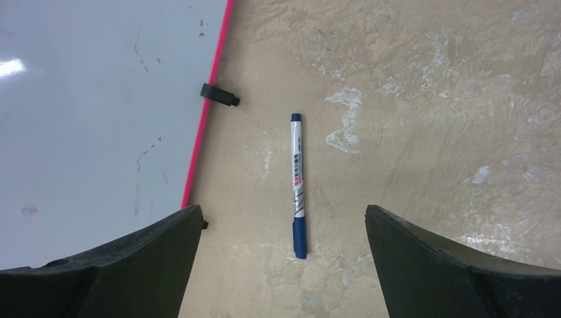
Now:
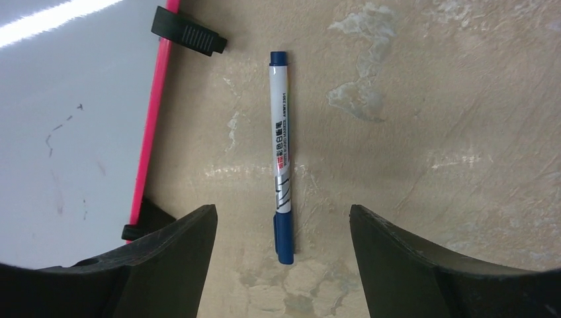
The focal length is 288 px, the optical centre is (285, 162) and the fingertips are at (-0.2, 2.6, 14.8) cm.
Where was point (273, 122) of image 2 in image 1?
[292, 154]
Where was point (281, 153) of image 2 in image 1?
[297, 174]
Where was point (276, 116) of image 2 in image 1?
[294, 150]
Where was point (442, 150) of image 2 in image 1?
[397, 168]
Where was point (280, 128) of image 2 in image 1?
[297, 158]
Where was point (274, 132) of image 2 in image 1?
[293, 160]
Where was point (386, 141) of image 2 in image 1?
[363, 164]
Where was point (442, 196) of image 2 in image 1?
[403, 199]
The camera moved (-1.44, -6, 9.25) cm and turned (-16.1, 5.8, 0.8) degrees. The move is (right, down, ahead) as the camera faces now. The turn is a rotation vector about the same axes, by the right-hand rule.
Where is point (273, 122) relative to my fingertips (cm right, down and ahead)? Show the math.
In image 1: (292, 154)
Lens distortion: small
Without the rotation = (292, 154) rotated by (16.1, -5.8, -0.8) degrees = (262, 70)
Shift in y = 70 - 122 = -52 px
Pixels from centre = 70 - 162 = -92 px
Depth = (focal length * move down - pixels from centre * move ahead) / shift = (288 * (-6) - (-92) * 9.25) / (-52) = (-1728 - (-851)) / (-52) = -877 / (-52) = 16.9 cm
Right of the camera = (x - centre x) * depth / focal length = (273 - 285) * 16.9 / 288 = -0.7 cm
Down from the camera = (y - centre y) * depth / focal length = (122 - 162) * 16.9 / 288 = -2.3 cm
From the fingertips = (right, down, depth) - fingertips = (-0.7, -2.3, 16.9) - (-0.2, 2.6, 14.8) = (-0.5, -4.9, 2.1) cm
Between the fingers? no
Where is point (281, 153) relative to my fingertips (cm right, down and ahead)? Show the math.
In image 1: (297, 174)
Lens distortion: small
Without the rotation = (297, 174) rotated by (16.1, -5.8, -0.8) degrees = (267, 92)
Shift in y = 92 - 153 = -61 px
Pixels from centre = 92 - 162 = -70 px
Depth = (focal length * move down - pixels from centre * move ahead) / shift = (288 * (-6) - (-70) * 9.25) / (-61) = (-1728 - (-647.5)) / (-61) = -1080.5 / (-61) = 17.7 cm
Right of the camera = (x - centre x) * depth / focal length = (281 - 285) * 17.7 / 288 = -0.2 cm
Down from the camera = (y - centre y) * depth / focal length = (153 - 162) * 17.7 / 288 = -0.6 cm
From the fingertips = (right, down, depth) - fingertips = (-0.2, -0.6, 17.7) - (-0.2, 2.6, 14.8) = (0.0, -3.2, 2.9) cm
Between the fingers? no
